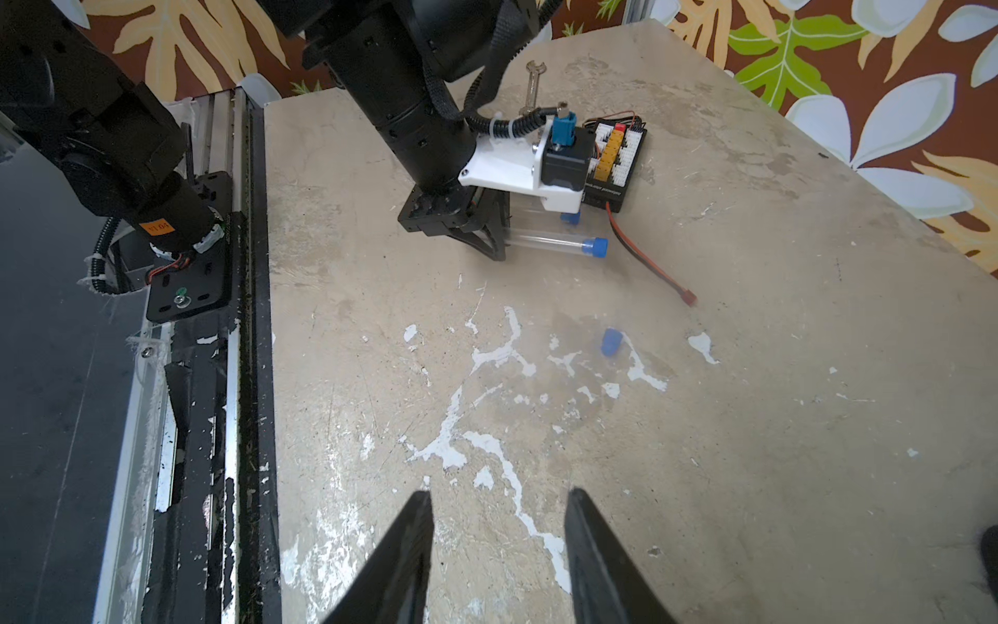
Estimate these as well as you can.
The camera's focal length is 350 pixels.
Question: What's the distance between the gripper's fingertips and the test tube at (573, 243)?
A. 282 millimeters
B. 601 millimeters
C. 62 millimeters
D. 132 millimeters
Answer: A. 282 millimeters

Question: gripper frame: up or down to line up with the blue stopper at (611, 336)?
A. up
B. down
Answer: B. down

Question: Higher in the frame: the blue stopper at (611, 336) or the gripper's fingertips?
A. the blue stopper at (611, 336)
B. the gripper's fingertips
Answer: A. the blue stopper at (611, 336)

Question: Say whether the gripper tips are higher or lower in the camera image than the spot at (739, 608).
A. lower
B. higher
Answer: B. higher

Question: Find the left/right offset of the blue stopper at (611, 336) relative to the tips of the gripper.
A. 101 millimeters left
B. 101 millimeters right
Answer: B. 101 millimeters right

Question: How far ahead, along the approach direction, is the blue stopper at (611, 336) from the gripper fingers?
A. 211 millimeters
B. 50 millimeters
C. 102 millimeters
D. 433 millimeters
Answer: A. 211 millimeters

